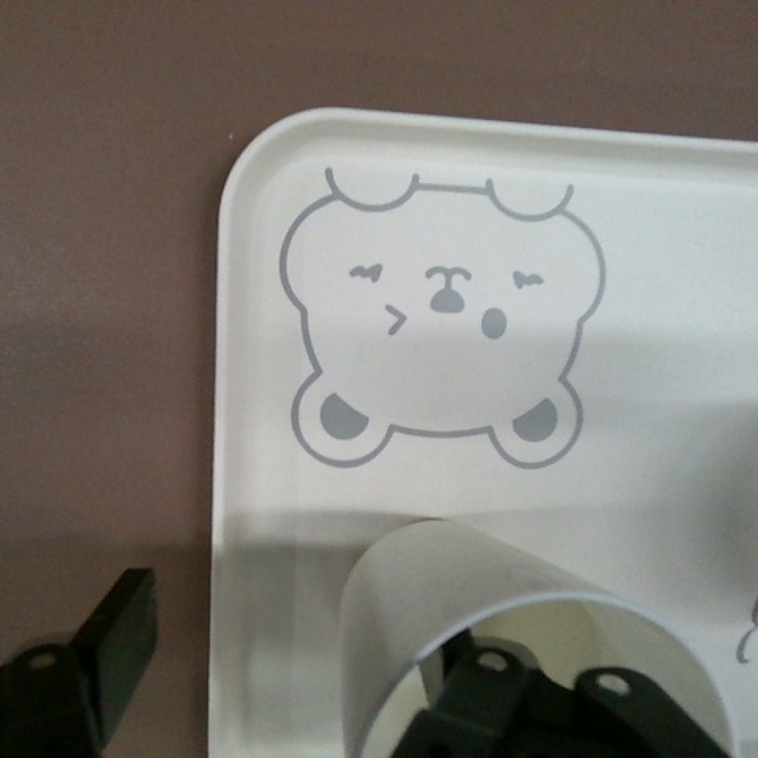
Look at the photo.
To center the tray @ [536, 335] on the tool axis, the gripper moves 7.8 cm to the right and 7.5 cm up.
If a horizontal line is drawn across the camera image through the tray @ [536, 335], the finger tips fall below it.
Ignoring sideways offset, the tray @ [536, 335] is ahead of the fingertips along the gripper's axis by 3.7 cm.
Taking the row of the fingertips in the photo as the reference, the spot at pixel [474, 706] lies below it.
